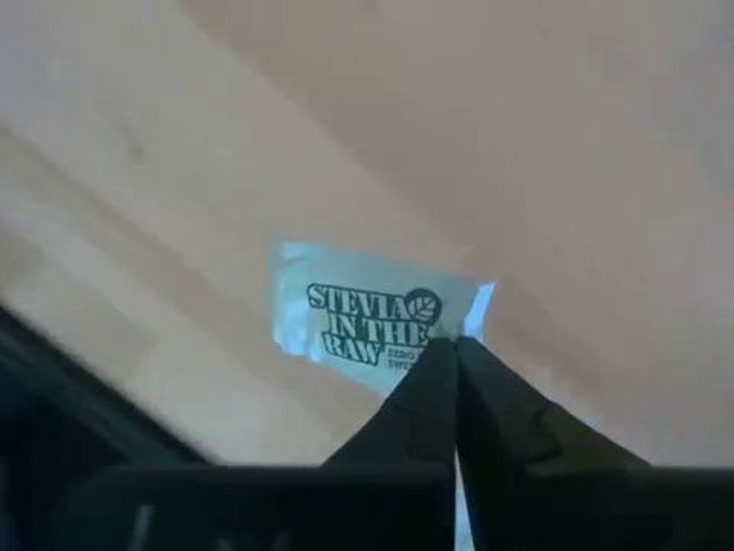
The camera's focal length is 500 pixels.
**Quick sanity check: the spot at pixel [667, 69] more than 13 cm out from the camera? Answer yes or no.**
Yes.

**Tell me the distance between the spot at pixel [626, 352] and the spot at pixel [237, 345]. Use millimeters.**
The distance is about 182 mm.

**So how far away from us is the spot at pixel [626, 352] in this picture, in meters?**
It's about 0.209 m away.

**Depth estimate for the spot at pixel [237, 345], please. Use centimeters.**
25.1 cm from the camera.

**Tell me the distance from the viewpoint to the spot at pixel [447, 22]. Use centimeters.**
I'd say 18.2 cm.

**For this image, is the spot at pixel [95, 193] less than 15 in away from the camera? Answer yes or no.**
Yes.

